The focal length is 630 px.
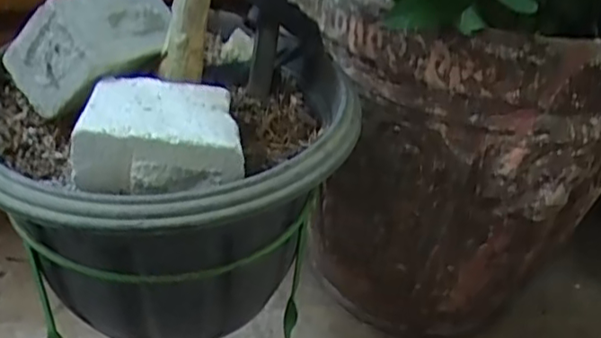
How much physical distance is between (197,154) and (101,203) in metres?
0.084

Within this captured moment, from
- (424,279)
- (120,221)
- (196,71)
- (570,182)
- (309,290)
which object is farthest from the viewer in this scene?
(309,290)

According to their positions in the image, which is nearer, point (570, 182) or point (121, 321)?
point (121, 321)

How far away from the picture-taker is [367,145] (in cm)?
77.3

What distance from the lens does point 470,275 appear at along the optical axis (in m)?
0.868

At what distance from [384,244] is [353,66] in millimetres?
241

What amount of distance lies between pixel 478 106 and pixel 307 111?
0.608 feet

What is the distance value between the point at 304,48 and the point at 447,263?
0.374 metres

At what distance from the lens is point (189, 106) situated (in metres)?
0.533

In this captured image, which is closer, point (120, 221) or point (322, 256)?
point (120, 221)

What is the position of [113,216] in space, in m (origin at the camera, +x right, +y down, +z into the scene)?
(-0.134, 0.034, 0.453)

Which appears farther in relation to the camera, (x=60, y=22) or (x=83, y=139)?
(x=60, y=22)

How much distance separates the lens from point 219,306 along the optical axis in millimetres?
597

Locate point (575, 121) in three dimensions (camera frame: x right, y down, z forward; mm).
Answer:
(290, -50, 667)

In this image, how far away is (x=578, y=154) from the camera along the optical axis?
2.221ft

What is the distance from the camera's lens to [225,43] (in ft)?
2.356

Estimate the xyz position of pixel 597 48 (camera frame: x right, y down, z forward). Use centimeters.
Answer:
(30.0, -12.2, 63.8)

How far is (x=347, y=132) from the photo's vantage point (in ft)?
1.806

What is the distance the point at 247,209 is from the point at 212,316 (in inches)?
7.12

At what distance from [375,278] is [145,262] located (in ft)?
1.427

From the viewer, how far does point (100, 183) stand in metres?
0.509

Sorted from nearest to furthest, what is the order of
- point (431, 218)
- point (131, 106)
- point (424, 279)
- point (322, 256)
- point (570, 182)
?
1. point (131, 106)
2. point (570, 182)
3. point (431, 218)
4. point (424, 279)
5. point (322, 256)

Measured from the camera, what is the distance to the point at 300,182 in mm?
494
